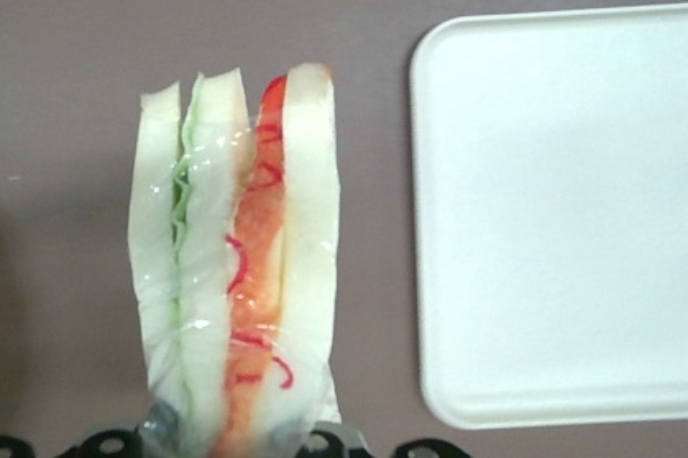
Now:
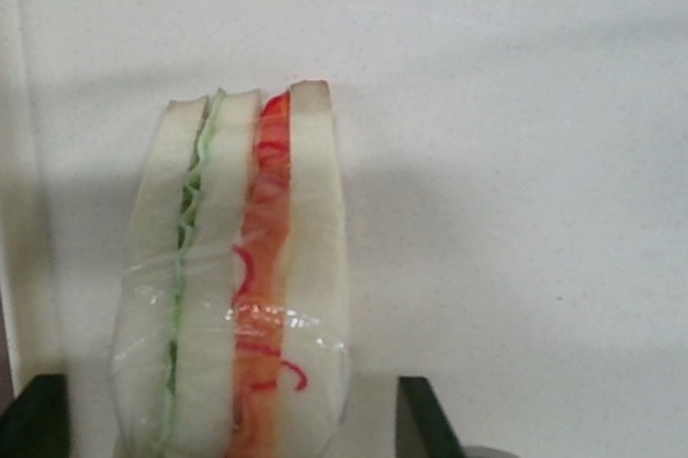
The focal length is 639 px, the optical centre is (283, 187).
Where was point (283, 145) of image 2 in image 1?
moved
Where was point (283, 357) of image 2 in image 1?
moved
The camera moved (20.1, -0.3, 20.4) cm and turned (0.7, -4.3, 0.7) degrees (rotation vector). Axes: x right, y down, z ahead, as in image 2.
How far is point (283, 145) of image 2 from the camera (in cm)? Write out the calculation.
Same point in image 1: it moved, so can't triangulate
Estimated depth ≈ 16.8 cm
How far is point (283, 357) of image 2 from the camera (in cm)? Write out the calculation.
Same point in image 1: it moved, so can't triangulate
Estimated depth ≈ 13.1 cm
